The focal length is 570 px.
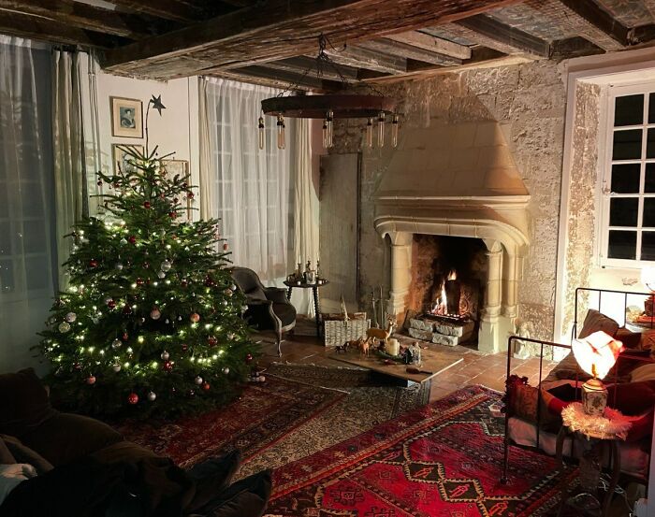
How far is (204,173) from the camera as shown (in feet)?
19.7

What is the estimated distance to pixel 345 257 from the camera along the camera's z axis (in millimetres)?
7254

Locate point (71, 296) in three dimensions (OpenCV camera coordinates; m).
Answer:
(-1.92, 0.29, 4.25)

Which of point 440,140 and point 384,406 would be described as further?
point 440,140

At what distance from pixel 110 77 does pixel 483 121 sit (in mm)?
3662

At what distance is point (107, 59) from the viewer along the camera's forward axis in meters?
4.89

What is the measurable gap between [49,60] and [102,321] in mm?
2357

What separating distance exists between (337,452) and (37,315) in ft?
9.75

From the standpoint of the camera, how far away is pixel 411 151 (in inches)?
253

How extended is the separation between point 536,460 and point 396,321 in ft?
10.1

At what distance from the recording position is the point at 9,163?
468 centimetres

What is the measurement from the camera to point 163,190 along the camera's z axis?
4461 mm

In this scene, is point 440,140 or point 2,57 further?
point 440,140

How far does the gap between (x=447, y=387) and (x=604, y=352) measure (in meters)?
2.31

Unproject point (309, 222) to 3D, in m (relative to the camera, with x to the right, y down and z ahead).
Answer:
(-0.23, -0.46, 7.20)

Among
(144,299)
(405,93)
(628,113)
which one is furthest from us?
(405,93)

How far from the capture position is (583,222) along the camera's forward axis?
5535 millimetres

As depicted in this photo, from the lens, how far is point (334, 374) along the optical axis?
5246 mm

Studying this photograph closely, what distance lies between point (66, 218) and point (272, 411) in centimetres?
246

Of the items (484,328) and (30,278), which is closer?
(30,278)

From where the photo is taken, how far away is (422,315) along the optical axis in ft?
22.0

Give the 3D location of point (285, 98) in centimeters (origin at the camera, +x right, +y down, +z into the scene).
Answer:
(-24, -92, 325)

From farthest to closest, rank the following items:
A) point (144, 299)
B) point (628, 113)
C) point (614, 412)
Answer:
point (628, 113) → point (144, 299) → point (614, 412)
